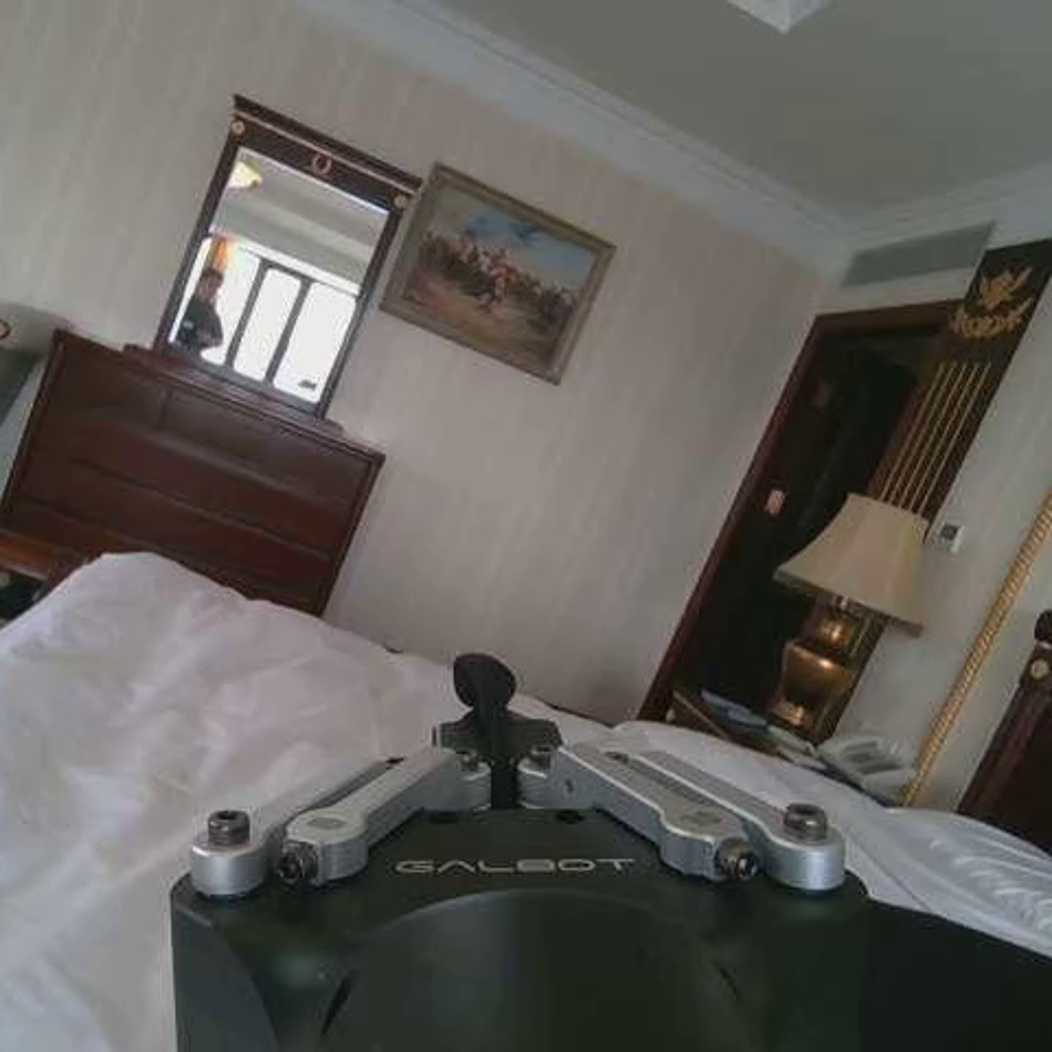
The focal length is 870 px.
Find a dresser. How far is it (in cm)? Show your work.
Location: (147, 454)
Edge pixels: (29, 424), (353, 528)
Size in pixels = √((353 - 29)² + (528 - 424)²) = 340 px
Actual size ≈ 113.5 cm
Depth = focal length · actual size / size in pixels = 870 · 113.5 / 340 = 290.4 cm
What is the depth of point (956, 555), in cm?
253.3
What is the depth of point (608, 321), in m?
3.60
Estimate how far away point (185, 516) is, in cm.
298.7
